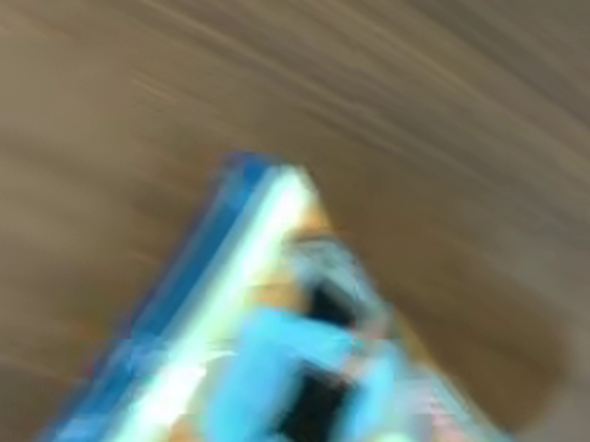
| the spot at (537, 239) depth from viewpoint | 30.2 centimetres |
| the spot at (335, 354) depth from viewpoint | 21.5 centimetres |
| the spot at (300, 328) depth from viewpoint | 20.9 centimetres |
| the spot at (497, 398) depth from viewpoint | 29.2 centimetres |
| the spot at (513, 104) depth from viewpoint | 29.5 centimetres |
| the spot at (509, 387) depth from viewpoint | 29.5 centimetres |
